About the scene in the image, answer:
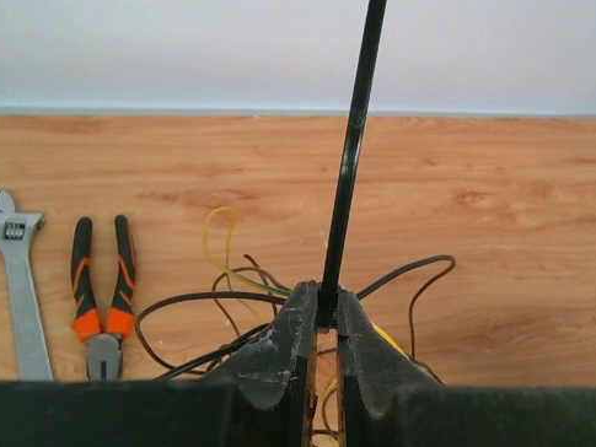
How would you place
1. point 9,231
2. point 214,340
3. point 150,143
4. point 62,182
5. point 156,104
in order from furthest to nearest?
1. point 156,104
2. point 150,143
3. point 62,182
4. point 9,231
5. point 214,340

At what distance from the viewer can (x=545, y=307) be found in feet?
1.74

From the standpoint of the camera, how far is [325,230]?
55.6cm

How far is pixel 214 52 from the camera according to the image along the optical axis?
60.2 cm

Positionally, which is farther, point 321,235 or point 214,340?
point 321,235

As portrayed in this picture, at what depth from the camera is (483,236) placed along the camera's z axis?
1.897 ft

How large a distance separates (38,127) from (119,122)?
9.2cm

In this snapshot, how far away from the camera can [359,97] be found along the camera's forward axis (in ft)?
0.43

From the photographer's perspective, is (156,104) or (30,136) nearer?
(30,136)

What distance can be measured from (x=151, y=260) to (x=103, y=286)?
0.05 meters

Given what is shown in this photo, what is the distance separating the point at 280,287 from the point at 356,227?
123mm

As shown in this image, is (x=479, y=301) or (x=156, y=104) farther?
(x=156, y=104)

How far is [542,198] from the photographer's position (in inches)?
24.78

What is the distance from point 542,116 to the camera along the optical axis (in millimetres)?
734

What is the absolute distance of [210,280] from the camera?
501 mm

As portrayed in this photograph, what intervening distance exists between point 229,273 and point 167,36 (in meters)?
0.29

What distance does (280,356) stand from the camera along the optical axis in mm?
90

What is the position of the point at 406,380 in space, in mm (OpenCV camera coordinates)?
(18, 26, 78)

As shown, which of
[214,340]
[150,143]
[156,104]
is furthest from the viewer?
[156,104]

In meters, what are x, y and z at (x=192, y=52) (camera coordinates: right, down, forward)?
(-0.128, -0.209, 0.599)

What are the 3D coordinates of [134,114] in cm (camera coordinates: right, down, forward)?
(-20.8, -13.8, 62.8)

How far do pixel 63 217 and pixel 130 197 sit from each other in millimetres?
72

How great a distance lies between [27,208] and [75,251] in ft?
0.32
